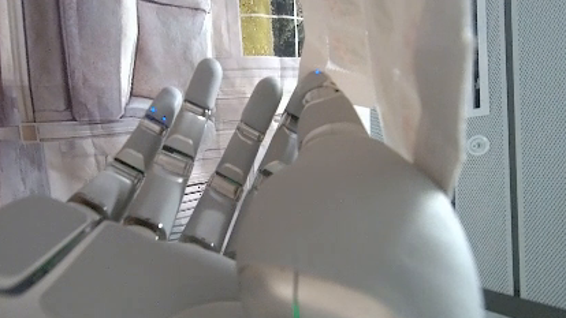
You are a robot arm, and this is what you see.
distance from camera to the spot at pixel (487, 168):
127.1 centimeters
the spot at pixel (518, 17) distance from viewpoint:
117.1 centimeters
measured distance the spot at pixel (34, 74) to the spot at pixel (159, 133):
41.7 centimeters
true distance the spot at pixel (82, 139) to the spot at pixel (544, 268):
142.0 centimeters
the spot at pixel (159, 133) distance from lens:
12.7 centimeters
